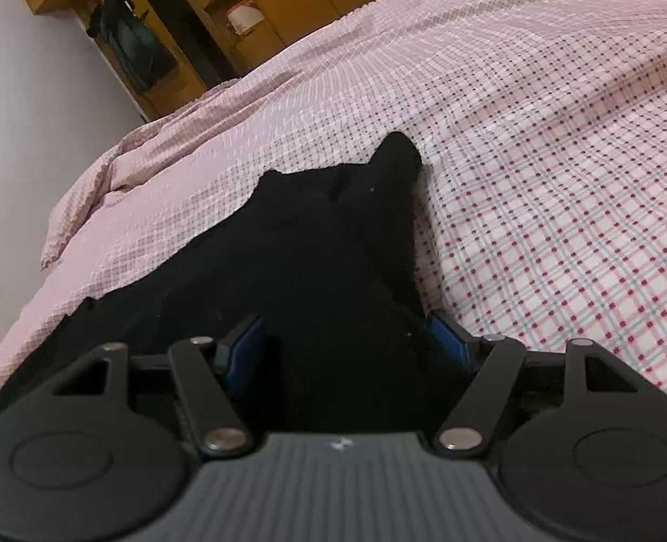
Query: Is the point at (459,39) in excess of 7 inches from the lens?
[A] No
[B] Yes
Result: B
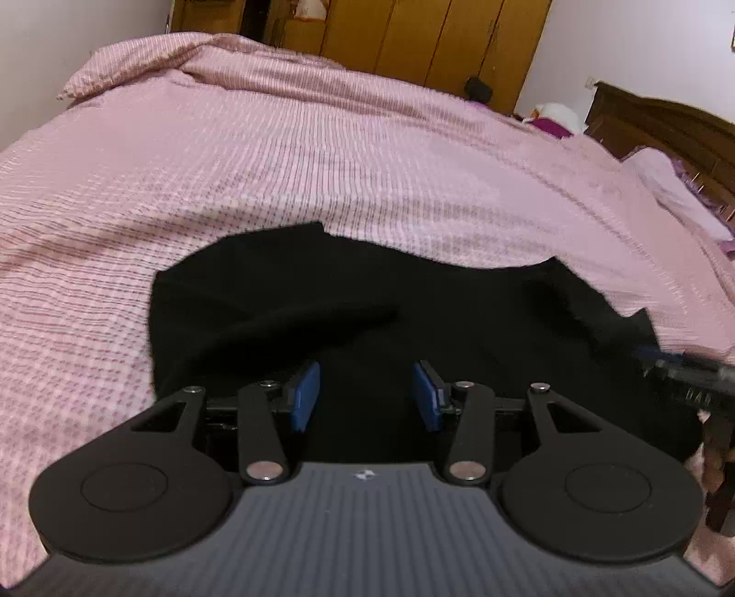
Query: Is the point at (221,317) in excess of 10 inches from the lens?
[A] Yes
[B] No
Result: B
